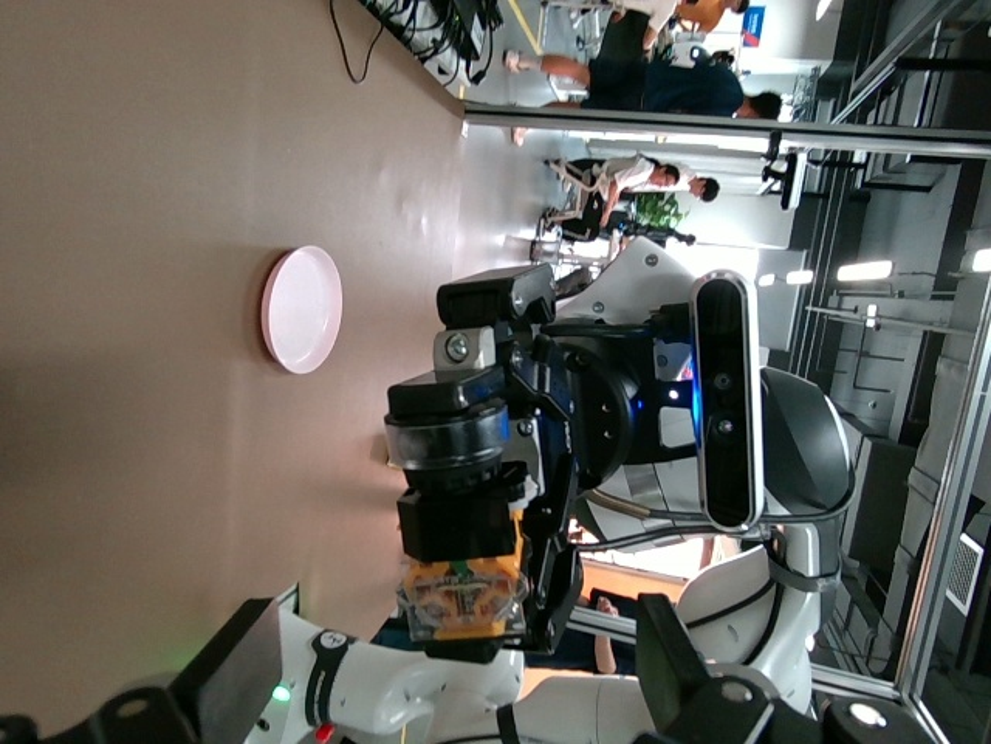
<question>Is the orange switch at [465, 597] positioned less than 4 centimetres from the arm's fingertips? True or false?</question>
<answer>true</answer>
